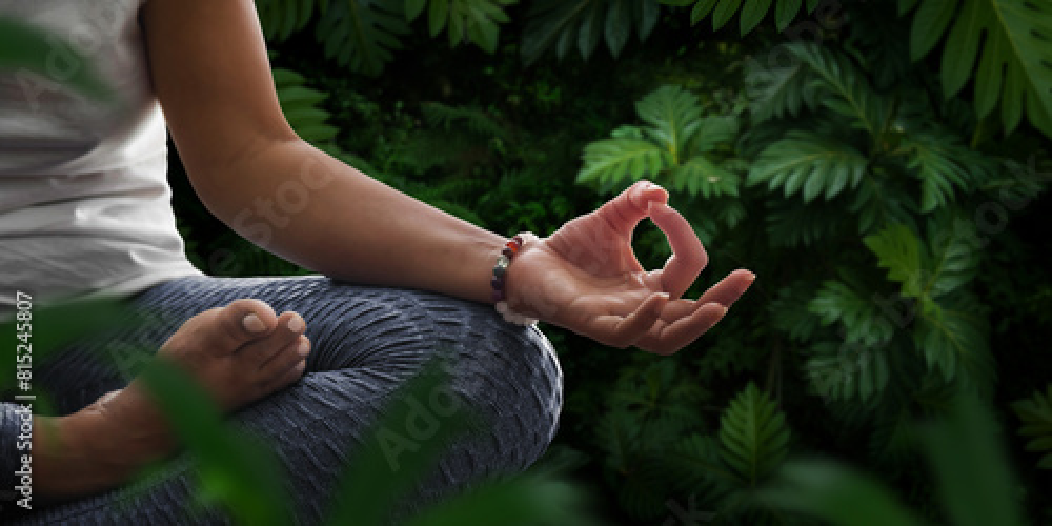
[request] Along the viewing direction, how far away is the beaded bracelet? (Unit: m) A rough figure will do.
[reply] 1.3 m
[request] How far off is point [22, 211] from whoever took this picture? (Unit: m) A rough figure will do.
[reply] 1.4 m
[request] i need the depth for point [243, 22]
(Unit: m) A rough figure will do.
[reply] 1.4 m
